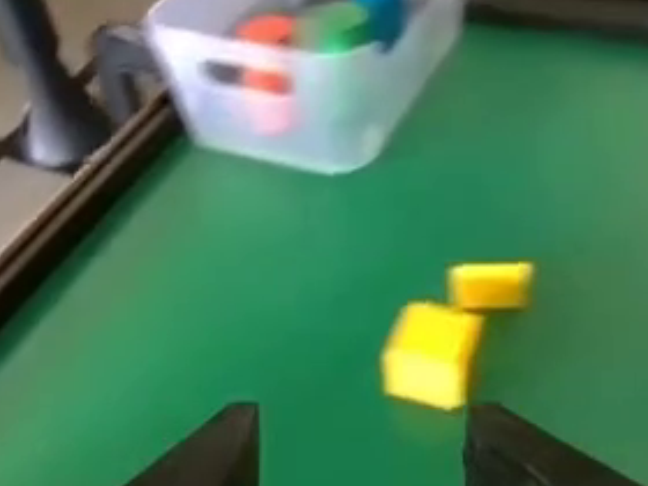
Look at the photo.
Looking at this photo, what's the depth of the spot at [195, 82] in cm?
Its depth is about 42.8 centimetres.
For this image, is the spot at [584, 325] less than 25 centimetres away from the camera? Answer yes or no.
No
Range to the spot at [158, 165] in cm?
The camera is 46.2 centimetres from the spot at [158, 165].
